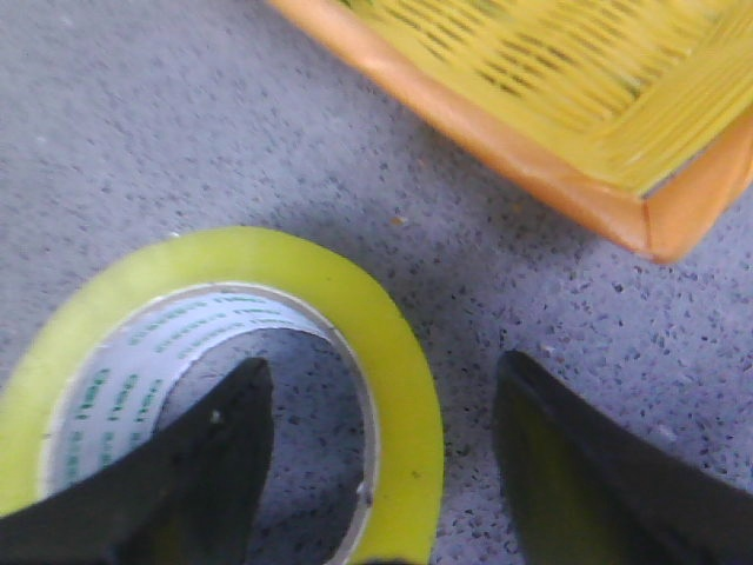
Q: I need to know whether the tape @ x=85, y=394 is less than 20 centimeters from the hand's fingertips. (yes/no)
A: yes
